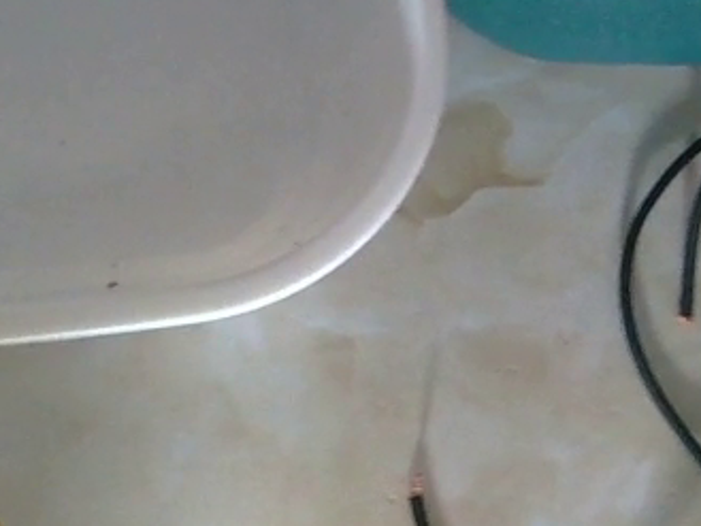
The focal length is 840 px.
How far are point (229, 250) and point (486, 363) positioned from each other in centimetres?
6.7

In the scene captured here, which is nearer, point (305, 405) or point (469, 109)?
point (305, 405)

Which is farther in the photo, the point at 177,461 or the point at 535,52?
the point at 535,52

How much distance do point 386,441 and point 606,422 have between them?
5.4 centimetres

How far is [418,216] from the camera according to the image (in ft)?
0.680

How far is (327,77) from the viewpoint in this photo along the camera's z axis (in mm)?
209

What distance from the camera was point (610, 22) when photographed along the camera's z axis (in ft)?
0.599

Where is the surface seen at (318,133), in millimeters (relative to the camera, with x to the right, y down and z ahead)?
(-8, -32, 206)

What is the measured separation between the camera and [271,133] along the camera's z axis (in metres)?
0.204

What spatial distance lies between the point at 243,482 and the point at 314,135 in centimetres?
8.4

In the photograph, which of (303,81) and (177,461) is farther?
(303,81)

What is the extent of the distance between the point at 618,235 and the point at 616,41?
49 mm

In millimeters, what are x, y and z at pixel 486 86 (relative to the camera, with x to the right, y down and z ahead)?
(36, -46, 218)

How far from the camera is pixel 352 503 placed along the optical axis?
0.190 m

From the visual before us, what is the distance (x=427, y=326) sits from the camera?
20.1 centimetres

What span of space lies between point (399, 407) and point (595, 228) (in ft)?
0.225

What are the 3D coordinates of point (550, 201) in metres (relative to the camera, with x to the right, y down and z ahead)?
(0.051, -0.016, 0.213)

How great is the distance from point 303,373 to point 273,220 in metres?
0.037

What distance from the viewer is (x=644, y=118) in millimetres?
222

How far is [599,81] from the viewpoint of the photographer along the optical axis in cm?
22.3

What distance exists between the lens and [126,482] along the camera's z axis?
184 mm
